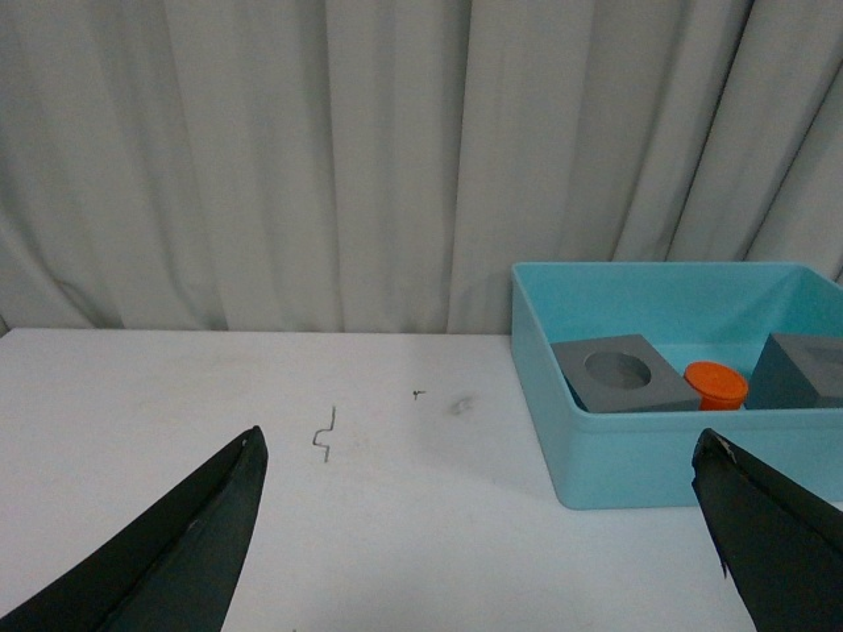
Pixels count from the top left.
Work out where to send the fingers, relative to themselves, to reach the box near (x=610, y=448). (in metres) No need to be exact. Digits only. Use signs: + is right and down and forward. 0.12, 0.18, 0.19
How far into the scene is the block near (x=615, y=374), counting from the camera? (in metres) No need to be exact. Digits only. 0.43
For alignment with the block near (x=615, y=374), is a rightward move of the end effector required? Yes or no? yes
